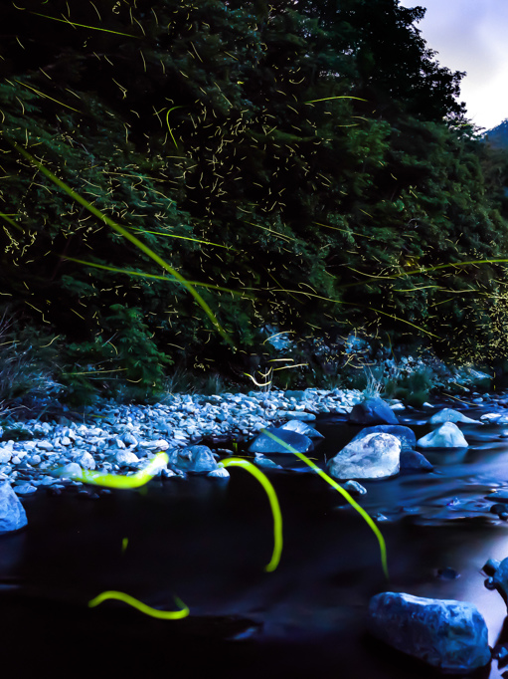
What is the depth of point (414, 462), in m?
6.586
